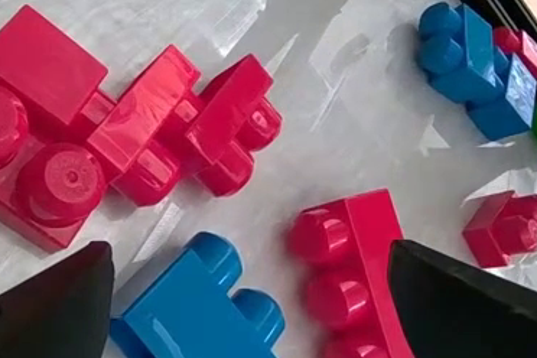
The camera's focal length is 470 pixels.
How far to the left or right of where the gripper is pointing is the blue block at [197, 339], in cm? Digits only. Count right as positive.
-1.2
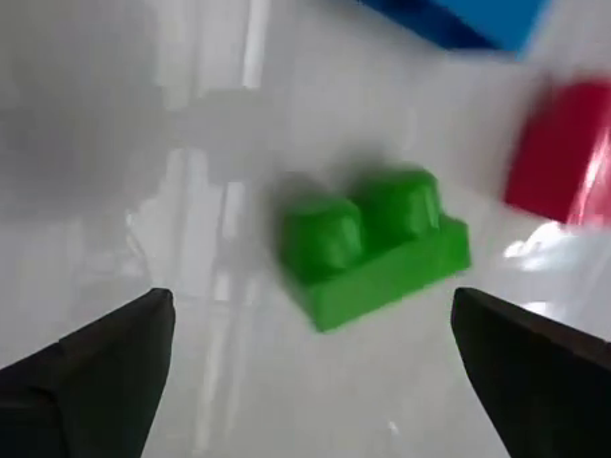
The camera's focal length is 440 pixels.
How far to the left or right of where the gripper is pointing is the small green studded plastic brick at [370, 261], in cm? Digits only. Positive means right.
2.2
